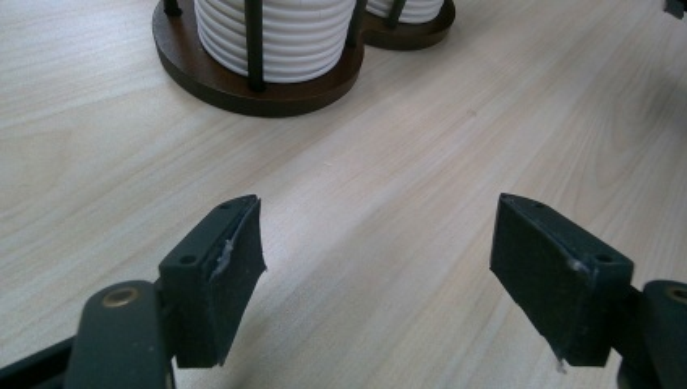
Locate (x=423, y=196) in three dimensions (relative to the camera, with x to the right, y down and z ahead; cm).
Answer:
(3.7, 0.1, 16.3)

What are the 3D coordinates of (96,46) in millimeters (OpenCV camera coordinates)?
(-118, -71, 166)

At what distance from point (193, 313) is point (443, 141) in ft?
0.509

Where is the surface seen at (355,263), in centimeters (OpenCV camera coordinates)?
(0.5, 2.7, 13.7)

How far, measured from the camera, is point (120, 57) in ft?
0.546

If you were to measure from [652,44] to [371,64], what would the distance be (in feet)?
1.018

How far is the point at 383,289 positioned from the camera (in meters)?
0.134

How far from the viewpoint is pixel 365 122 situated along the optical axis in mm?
181

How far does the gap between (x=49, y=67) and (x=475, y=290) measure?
207 millimetres

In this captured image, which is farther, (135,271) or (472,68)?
(472,68)

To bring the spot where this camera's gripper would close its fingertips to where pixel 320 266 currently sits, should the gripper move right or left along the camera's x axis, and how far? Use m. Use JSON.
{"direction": "left", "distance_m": 0.019}

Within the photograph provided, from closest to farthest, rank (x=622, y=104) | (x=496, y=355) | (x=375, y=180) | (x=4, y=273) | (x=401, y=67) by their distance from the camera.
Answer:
(x=4, y=273) < (x=496, y=355) < (x=375, y=180) < (x=401, y=67) < (x=622, y=104)

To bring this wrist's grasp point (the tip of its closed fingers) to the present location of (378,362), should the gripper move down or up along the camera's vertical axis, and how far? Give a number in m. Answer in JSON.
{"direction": "down", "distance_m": 0.050}

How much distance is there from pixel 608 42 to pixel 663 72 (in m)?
0.052

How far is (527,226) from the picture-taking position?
0.254ft

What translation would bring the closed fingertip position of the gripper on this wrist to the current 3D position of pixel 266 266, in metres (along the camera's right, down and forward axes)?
(-0.038, 0.019, 0.015)

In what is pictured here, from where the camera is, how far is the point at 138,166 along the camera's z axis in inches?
5.43

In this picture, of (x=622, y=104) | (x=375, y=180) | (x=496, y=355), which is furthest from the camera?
(x=622, y=104)

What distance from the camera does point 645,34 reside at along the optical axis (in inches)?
13.47

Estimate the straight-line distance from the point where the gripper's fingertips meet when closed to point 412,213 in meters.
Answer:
0.048

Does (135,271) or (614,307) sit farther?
(135,271)

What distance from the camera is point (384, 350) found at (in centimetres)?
12.2

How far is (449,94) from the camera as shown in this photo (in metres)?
0.211

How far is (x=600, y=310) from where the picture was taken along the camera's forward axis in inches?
2.52

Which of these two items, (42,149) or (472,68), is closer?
(42,149)

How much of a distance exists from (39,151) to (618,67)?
0.387 meters

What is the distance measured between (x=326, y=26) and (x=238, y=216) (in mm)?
105
